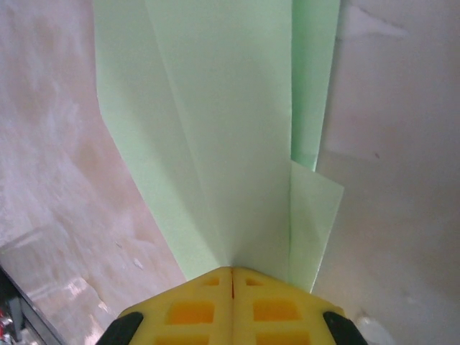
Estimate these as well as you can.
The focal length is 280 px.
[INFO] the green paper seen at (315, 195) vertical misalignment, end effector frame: Up by 0.037 m
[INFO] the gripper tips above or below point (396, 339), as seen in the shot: Above
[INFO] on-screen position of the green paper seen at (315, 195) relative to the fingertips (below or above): Above
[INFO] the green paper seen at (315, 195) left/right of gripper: Right
